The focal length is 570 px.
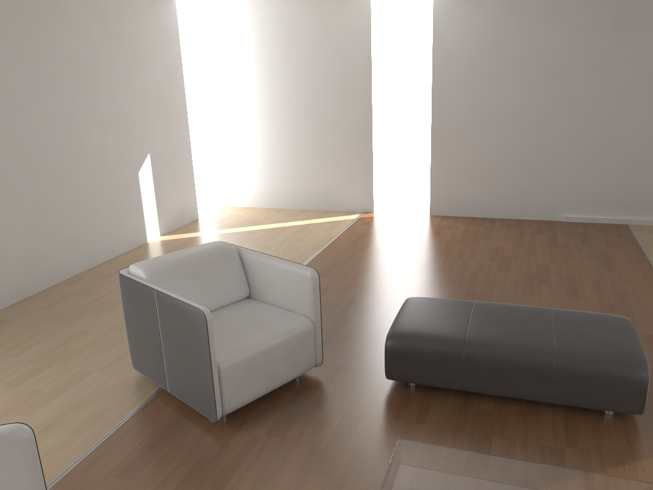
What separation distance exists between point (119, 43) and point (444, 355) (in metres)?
4.54

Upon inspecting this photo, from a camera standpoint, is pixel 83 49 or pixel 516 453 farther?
pixel 83 49

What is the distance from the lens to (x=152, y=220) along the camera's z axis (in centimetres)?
627

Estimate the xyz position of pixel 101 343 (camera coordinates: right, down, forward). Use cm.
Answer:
(-153, 67, 384)

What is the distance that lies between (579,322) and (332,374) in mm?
1408

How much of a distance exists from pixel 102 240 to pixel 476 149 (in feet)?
13.6

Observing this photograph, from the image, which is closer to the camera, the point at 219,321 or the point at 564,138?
the point at 219,321

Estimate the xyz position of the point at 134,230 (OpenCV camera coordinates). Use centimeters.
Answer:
(-203, -16, 598)

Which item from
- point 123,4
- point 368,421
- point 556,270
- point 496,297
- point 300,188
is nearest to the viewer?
point 368,421

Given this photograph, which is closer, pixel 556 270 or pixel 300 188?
pixel 556 270

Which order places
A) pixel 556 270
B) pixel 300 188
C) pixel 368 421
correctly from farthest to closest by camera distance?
pixel 300 188 > pixel 556 270 > pixel 368 421

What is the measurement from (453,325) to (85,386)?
2146 mm

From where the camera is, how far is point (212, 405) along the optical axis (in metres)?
2.78

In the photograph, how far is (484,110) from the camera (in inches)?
249

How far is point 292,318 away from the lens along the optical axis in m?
3.18

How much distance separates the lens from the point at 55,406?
10.2 ft

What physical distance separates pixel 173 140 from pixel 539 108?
162 inches

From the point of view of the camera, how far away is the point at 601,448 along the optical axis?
2595 millimetres

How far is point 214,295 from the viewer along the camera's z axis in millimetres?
3354

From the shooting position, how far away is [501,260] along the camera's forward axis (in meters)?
5.17

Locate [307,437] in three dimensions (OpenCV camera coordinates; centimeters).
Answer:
(-9, 94, 276)

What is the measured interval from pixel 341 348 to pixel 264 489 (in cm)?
132

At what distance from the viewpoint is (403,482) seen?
2002mm
